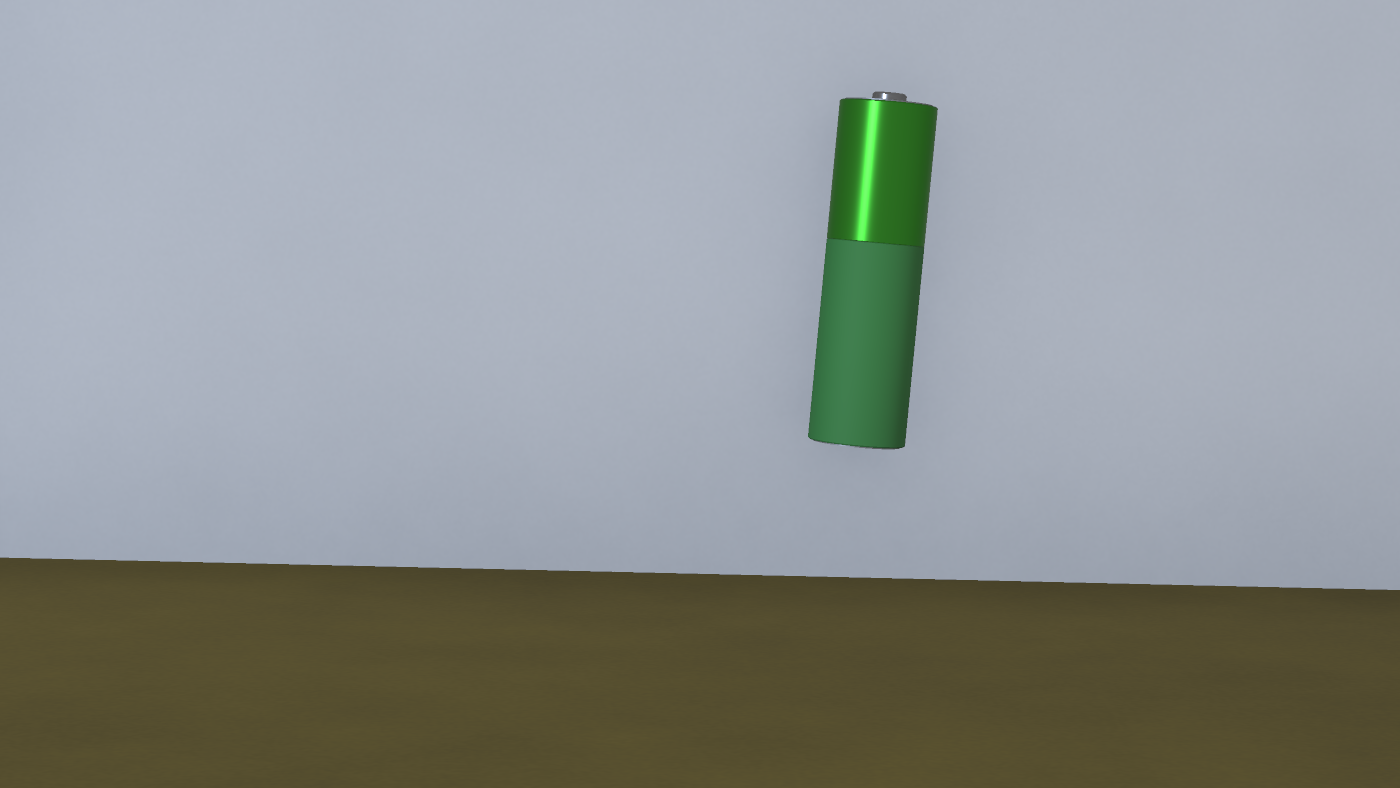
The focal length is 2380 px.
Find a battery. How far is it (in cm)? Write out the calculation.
Location: (872, 271)
Opposite edges: (856, 446), (889, 92)
Apparent size = √((889 - 856)² + (446 - 92)²) = 356 px
Real size ≈ 5.1 cm
Depth = focal length × real size / apparent size = 2380 × 5.1 / 356 = 34.1 cm
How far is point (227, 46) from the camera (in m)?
0.35
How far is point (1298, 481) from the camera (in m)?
0.36
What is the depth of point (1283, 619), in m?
0.33
